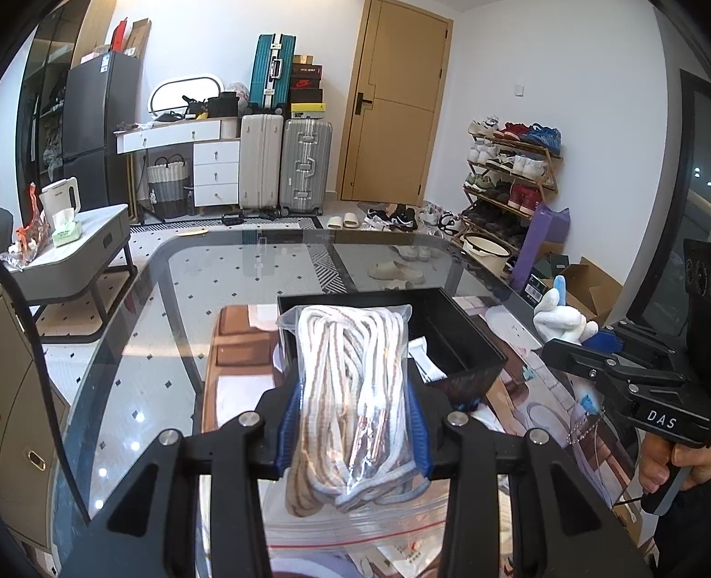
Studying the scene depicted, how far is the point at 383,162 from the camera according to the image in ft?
8.074

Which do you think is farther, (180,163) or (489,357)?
(180,163)

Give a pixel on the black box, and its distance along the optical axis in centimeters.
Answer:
(465, 351), 25.4 centimeters

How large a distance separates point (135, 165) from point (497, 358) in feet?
8.504

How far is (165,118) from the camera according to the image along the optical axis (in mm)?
1337

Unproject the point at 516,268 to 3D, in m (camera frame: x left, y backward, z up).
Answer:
(-0.947, -1.447, 0.127)

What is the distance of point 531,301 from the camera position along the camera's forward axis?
1317 mm

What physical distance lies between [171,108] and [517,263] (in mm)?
2724

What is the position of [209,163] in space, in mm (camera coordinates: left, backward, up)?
(1020, -1620, 886)

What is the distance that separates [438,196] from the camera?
252.5 cm

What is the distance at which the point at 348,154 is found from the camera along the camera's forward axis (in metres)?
2.327

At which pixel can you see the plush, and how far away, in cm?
(560,319), 14.3 cm

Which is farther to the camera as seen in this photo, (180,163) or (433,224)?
(433,224)

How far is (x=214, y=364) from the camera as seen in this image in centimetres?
24.8

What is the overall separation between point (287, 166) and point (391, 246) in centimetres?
152.9

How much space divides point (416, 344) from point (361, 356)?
0.193 metres

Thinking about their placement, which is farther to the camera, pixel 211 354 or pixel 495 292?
pixel 495 292

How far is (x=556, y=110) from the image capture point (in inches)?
45.33

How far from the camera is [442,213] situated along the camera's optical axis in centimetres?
222.6
